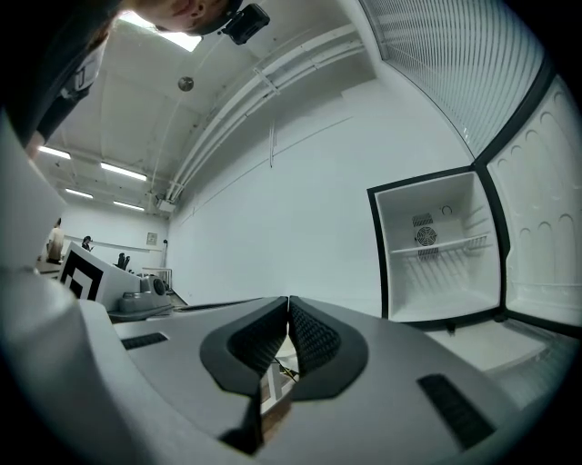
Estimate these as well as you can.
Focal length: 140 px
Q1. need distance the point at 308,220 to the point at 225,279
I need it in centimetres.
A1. Somewhere around 130.2 cm.

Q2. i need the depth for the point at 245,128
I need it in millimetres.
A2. Roughly 2072 mm.

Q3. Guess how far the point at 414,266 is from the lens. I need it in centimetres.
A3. Roughly 44.7 cm.

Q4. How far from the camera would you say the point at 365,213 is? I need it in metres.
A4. The camera is 0.783 m from the point at 365,213.

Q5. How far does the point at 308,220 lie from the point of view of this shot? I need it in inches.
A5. It's about 40.2 in away.

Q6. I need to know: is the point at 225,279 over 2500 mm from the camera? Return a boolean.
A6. False

